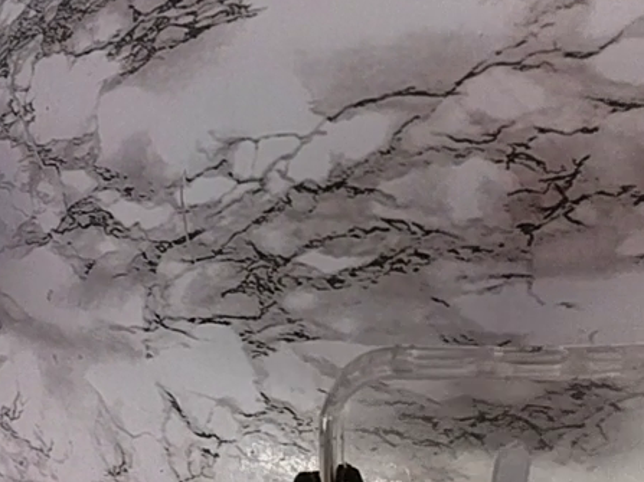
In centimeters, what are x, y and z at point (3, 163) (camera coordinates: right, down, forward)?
(-15.6, -3.8, 20.8)

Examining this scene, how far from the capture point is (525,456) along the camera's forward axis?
0.12m

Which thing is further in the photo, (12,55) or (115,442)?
(12,55)

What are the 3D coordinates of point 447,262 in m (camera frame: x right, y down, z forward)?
(0.033, 0.006, 0.126)

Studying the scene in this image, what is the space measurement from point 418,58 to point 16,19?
213mm

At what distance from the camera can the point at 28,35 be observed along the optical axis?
7.97 inches

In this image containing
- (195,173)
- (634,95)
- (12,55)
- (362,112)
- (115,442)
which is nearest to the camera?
(634,95)

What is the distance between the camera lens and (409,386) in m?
0.13

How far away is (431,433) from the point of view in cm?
12.8

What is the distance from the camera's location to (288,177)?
0.473 ft

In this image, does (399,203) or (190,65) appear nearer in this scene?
(399,203)

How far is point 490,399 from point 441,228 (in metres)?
0.05

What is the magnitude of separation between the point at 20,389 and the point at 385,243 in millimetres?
194

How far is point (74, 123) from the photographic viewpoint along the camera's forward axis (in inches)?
7.25

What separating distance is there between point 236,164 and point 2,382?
181 mm

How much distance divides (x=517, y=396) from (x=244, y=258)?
0.09 metres

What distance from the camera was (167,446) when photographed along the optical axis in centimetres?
16.7

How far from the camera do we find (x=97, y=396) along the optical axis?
0.595ft

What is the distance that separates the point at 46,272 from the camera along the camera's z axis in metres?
0.19

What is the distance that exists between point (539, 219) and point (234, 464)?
0.12 meters

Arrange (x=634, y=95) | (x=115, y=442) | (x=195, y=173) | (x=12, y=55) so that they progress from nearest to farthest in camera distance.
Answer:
1. (x=634, y=95)
2. (x=195, y=173)
3. (x=115, y=442)
4. (x=12, y=55)

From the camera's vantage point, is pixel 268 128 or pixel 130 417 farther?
pixel 130 417

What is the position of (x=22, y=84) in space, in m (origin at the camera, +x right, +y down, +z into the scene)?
(-0.145, -0.076, 0.202)
